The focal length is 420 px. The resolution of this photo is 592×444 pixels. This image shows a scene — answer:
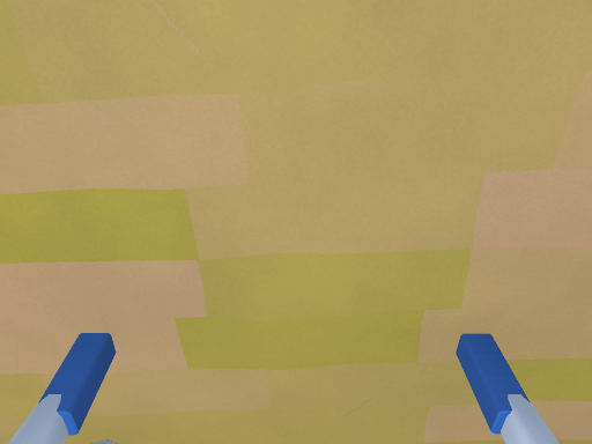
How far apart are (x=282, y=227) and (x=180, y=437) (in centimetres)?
9.9

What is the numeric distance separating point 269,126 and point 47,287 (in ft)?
0.260

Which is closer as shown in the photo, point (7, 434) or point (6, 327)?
point (6, 327)

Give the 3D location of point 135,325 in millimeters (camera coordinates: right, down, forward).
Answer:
(-48, 31, 125)

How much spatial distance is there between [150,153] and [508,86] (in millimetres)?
80

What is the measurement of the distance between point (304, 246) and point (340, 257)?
0.40 inches

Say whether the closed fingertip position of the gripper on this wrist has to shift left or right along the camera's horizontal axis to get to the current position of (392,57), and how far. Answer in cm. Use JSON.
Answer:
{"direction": "right", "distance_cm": 2.2}

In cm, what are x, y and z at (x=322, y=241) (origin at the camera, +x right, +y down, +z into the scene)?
(0.7, 0.5, 10.9)

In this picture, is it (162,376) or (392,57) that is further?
(162,376)

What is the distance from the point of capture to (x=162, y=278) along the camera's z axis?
0.380 feet

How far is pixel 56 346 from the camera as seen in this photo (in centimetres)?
13.0

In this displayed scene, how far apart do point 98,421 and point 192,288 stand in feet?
0.243

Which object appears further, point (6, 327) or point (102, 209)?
point (6, 327)

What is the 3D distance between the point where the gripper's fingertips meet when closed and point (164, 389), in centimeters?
4.9

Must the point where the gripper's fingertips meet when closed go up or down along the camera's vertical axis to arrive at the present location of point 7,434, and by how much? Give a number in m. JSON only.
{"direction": "down", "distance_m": 0.043}

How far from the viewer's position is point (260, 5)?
3.19 inches

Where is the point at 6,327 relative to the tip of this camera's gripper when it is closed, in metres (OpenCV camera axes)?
(-0.085, -0.004, 0.003)

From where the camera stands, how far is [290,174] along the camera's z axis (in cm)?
9.9

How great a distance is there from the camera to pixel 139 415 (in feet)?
0.485

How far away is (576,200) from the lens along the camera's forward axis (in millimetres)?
103

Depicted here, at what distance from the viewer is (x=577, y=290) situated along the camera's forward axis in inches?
4.62

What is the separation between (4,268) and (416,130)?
114 mm

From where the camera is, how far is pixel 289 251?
11.1cm

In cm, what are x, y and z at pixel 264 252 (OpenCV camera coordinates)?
(-0.8, 0.8, 11.1)

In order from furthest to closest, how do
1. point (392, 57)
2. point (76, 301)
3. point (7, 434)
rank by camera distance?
point (7, 434)
point (76, 301)
point (392, 57)

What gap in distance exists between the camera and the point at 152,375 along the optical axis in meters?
0.137

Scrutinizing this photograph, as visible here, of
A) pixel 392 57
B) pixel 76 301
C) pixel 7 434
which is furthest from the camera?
pixel 7 434
